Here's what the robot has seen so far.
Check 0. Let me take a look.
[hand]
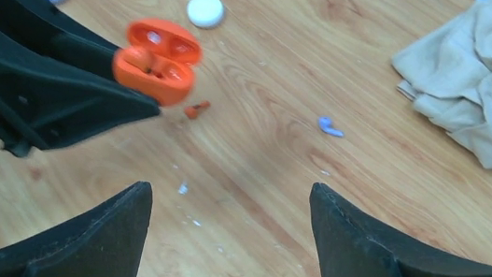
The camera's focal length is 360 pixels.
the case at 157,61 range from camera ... 220 mm
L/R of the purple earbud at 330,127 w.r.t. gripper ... right
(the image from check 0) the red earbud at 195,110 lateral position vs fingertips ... left: 54 mm
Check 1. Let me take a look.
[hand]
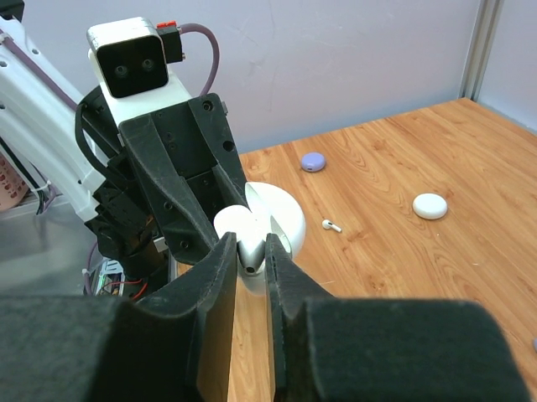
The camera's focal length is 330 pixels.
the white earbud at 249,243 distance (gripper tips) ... 7 mm
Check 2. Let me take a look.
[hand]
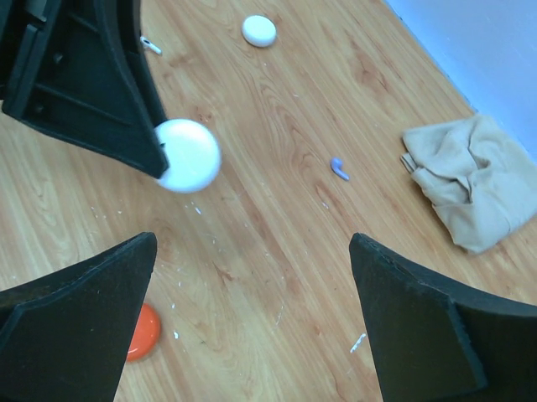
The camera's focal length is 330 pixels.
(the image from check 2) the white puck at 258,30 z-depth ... 459 mm
